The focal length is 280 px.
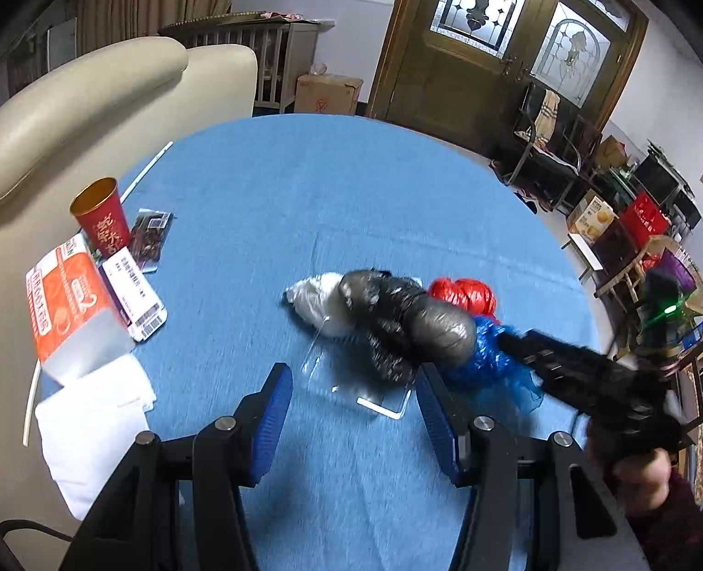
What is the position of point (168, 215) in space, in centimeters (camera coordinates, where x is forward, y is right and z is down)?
(29.5, -23.0, -9.1)

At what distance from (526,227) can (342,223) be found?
1.226 feet

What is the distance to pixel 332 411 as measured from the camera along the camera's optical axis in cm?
21.7

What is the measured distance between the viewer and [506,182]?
194.3cm

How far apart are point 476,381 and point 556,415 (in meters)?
0.153

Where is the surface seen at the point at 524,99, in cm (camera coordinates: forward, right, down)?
(174.8, 153.0, -168.0)

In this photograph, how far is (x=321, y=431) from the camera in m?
0.205

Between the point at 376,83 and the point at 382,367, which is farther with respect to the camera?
the point at 376,83

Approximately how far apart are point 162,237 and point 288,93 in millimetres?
1937

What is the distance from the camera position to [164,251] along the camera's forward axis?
0.279 metres

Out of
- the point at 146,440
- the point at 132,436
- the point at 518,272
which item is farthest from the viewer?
the point at 518,272

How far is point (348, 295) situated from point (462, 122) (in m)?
2.662

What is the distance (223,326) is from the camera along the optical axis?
0.796ft

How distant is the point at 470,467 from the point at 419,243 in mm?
321

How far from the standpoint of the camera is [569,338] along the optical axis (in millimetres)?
317

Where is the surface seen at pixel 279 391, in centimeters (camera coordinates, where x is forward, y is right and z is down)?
(9.8, -2.7, 3.9)

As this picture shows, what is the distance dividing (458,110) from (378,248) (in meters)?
2.495

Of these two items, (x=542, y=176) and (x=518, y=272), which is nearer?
(x=518, y=272)

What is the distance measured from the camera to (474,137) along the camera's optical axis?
2.225 m

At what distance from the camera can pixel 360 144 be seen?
511mm

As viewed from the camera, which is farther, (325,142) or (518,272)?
(325,142)

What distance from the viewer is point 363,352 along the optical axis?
0.836 feet

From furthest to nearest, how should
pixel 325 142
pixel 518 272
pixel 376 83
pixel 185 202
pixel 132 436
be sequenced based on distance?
pixel 376 83
pixel 325 142
pixel 518 272
pixel 185 202
pixel 132 436
